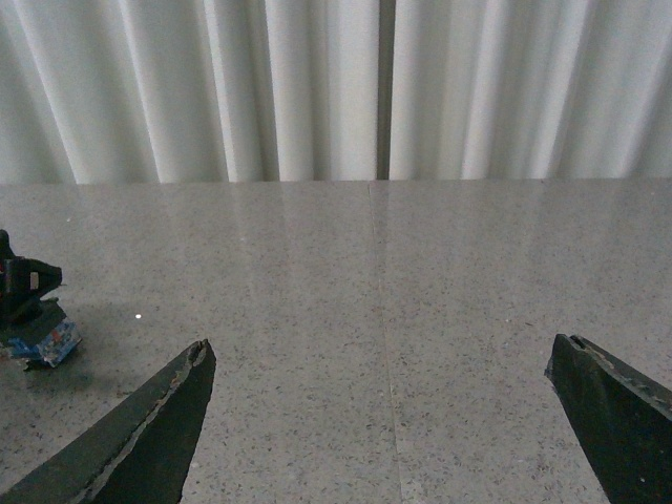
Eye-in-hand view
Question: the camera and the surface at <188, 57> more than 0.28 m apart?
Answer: yes

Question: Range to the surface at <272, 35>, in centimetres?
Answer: 58.0 cm

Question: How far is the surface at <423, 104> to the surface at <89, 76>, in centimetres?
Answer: 50.8 cm

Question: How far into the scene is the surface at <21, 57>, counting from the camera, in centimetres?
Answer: 62.3 cm

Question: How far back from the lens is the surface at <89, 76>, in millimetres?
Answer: 628 mm

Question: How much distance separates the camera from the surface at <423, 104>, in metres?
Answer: 0.632 m

